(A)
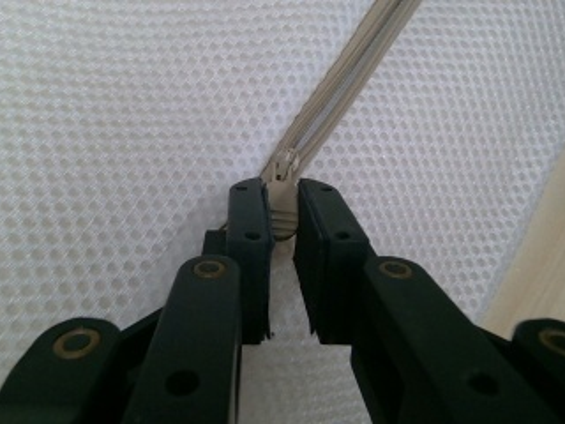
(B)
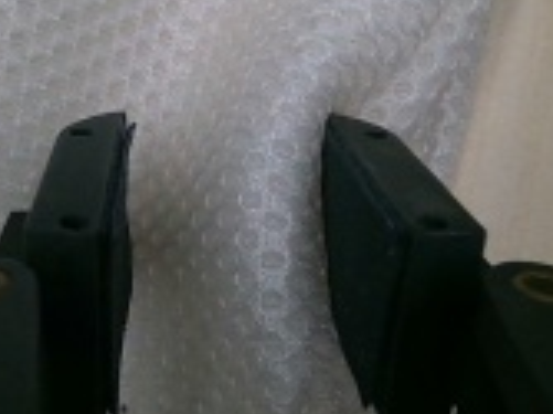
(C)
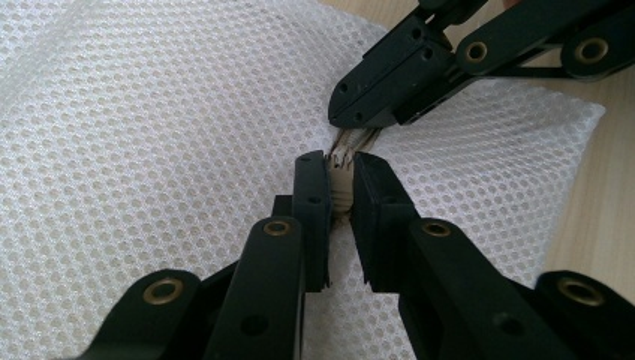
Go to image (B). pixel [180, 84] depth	10.9 cm
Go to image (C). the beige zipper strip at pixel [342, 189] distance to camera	10.2 cm
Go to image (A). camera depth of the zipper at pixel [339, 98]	13.1 cm
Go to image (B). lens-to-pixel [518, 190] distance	12.7 cm
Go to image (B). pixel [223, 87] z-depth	10.6 cm
